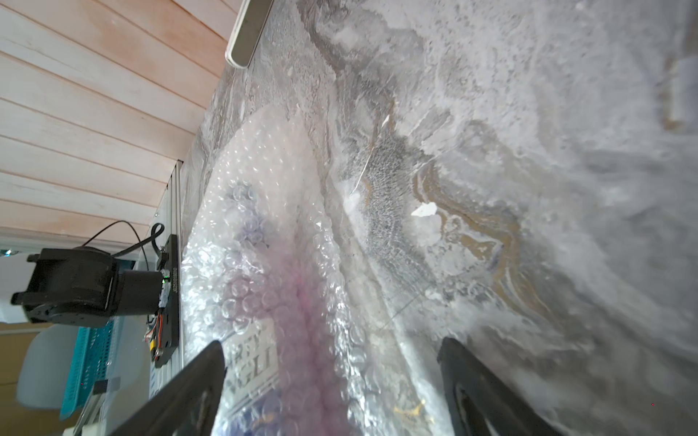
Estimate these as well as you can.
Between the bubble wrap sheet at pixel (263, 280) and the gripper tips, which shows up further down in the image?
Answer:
the gripper tips
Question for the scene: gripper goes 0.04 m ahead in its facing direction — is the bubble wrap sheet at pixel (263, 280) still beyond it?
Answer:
yes
